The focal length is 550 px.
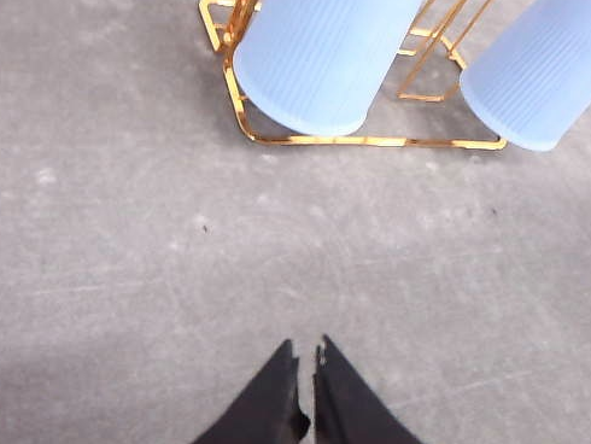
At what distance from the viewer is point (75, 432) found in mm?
215

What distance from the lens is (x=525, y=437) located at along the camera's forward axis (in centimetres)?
29.6

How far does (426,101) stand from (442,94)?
0.02m

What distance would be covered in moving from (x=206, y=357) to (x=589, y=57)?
0.933 ft

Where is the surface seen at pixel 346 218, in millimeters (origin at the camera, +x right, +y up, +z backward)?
(31, 2, -333)

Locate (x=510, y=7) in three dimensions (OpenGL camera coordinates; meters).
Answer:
(0.233, 0.232, -0.594)

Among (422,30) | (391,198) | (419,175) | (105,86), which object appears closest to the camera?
(105,86)

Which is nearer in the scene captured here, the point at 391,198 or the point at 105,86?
the point at 105,86

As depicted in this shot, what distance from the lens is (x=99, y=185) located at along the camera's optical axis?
0.28 m

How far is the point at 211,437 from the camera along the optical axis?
0.276ft

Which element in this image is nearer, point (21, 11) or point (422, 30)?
point (21, 11)

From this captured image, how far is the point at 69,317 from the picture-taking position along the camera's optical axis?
237 millimetres

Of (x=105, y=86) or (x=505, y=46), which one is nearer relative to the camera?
(x=105, y=86)

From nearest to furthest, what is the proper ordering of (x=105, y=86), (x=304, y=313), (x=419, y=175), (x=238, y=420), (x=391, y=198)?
(x=238, y=420) → (x=304, y=313) → (x=105, y=86) → (x=391, y=198) → (x=419, y=175)

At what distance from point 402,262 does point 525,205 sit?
0.14m

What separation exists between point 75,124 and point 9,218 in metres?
0.07

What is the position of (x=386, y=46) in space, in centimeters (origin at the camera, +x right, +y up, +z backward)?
(4.4, 8.5, -26.7)

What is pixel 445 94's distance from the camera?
443 mm

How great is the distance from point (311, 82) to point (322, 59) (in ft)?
0.04

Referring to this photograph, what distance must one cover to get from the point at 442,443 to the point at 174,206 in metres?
0.18

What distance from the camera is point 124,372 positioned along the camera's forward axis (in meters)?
0.23

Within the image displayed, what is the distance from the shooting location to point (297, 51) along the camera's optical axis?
0.27 m

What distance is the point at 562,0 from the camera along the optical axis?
32.9 centimetres
